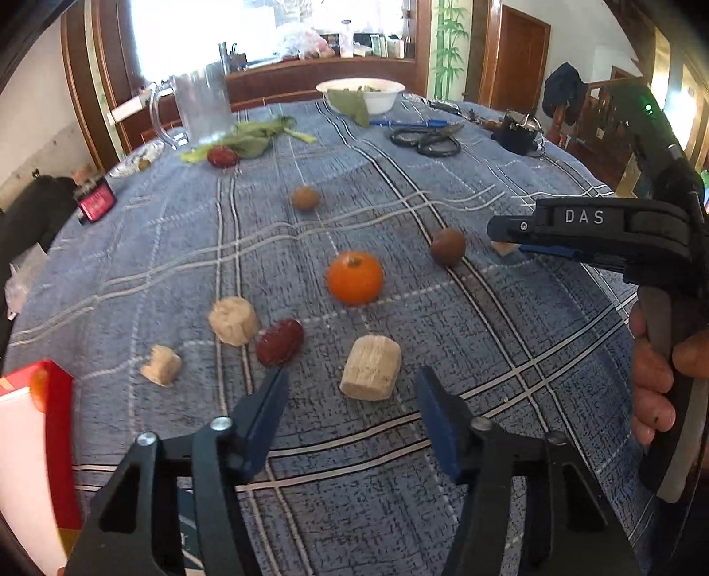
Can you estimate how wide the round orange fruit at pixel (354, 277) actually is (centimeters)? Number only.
3.3

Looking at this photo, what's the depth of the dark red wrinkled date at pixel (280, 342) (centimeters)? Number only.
13.2

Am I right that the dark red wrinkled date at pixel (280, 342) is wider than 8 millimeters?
Yes.

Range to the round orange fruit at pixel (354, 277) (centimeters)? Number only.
14.5

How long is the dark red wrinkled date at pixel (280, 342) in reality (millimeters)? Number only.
28

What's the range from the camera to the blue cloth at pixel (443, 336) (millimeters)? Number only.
146

